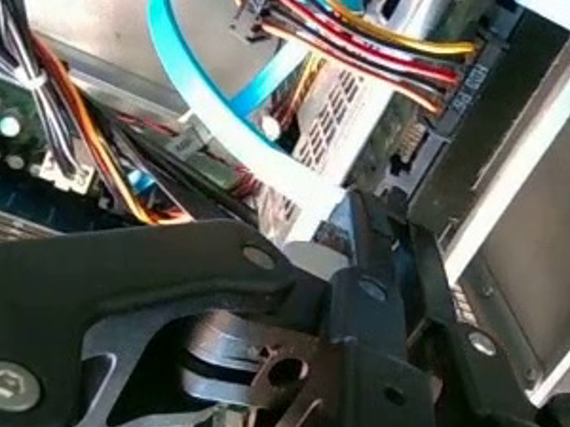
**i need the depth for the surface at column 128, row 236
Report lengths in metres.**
around 0.103 metres

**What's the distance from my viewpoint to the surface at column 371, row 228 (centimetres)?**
around 14.4 centimetres

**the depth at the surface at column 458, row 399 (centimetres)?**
around 10.7 centimetres

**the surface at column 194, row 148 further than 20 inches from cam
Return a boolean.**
false

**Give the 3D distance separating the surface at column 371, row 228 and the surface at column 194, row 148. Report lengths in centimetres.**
around 15.0 centimetres

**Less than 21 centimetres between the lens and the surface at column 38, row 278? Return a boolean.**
true

